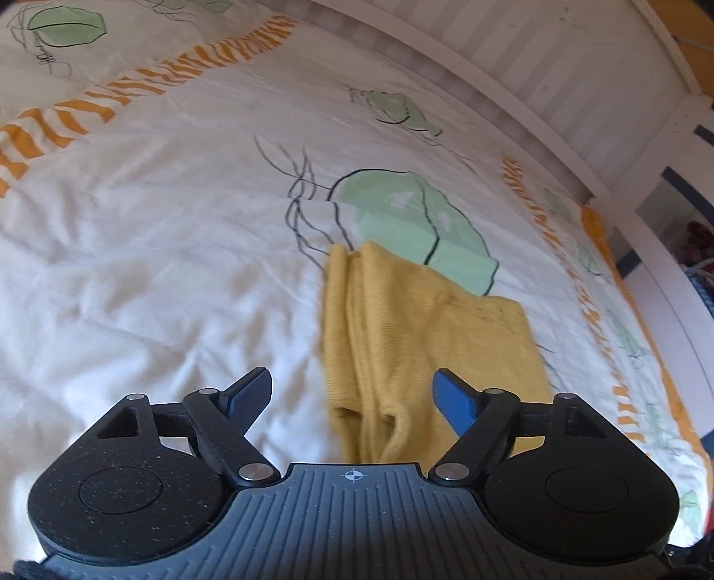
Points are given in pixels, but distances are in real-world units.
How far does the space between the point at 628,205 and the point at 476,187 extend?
0.946 meters

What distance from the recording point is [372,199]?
1.238 ft

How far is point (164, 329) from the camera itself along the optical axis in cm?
16.0

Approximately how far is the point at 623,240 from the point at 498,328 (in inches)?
46.11

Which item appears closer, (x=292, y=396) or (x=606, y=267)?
(x=292, y=396)

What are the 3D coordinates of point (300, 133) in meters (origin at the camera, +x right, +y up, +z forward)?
(-0.070, 0.218, 0.397)

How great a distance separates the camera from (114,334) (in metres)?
0.141

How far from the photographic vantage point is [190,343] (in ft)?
0.540

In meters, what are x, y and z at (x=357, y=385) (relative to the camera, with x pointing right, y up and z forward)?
(0.002, -0.054, 0.199)

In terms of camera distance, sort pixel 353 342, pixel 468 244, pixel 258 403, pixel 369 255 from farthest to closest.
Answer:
1. pixel 468 244
2. pixel 369 255
3. pixel 353 342
4. pixel 258 403

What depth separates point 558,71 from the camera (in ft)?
2.547

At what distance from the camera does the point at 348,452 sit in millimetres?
169

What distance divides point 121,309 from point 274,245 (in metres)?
0.126

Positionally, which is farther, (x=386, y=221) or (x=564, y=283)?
(x=564, y=283)

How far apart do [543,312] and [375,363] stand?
12.89 inches

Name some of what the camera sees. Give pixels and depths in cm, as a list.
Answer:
- white bedspread (156,267): 17.9 cm

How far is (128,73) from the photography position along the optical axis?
0.986 ft

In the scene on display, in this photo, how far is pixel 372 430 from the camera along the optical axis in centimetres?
18.2
